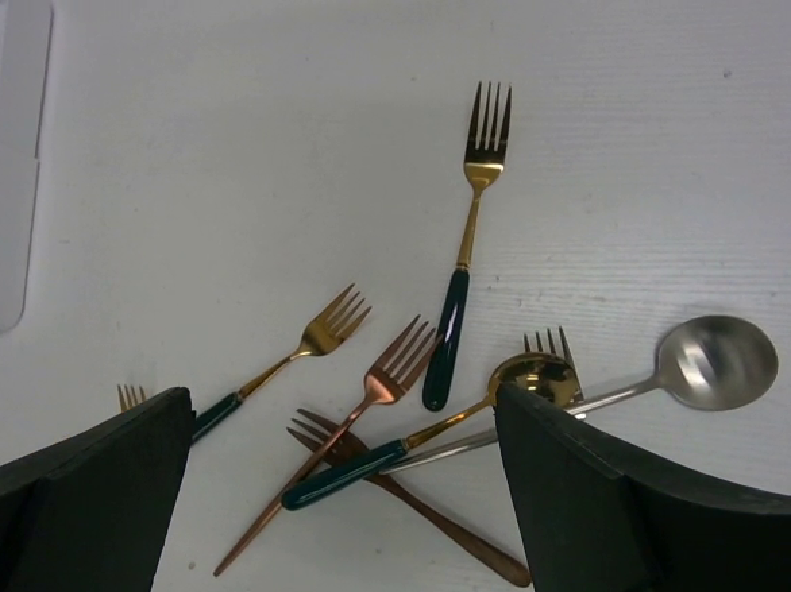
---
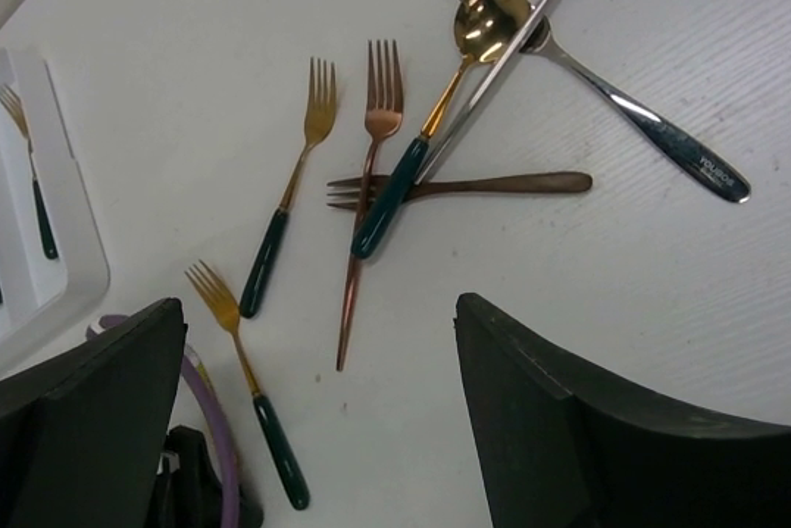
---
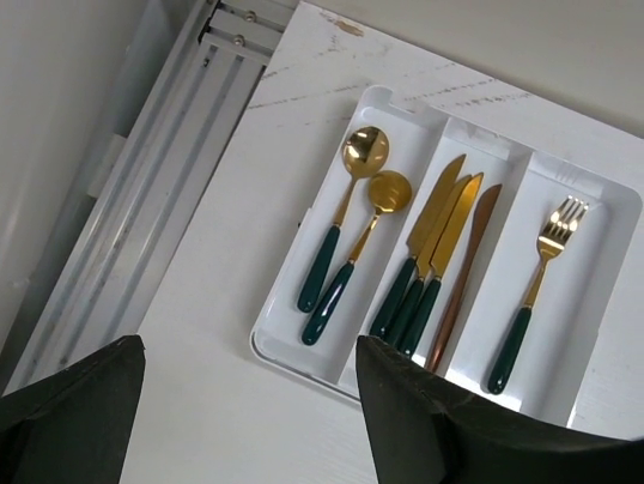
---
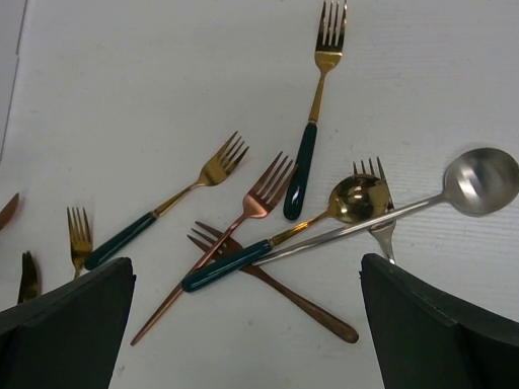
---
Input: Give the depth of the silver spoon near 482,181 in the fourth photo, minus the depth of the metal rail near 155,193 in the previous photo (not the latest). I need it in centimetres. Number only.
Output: -17.5
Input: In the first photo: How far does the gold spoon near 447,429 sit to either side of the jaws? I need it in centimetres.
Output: 5.6 to the right
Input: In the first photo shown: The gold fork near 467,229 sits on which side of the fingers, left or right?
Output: right
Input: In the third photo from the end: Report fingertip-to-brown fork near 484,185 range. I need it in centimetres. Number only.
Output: 21.6
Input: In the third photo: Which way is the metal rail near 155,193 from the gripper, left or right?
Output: left
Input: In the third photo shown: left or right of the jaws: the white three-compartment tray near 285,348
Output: right
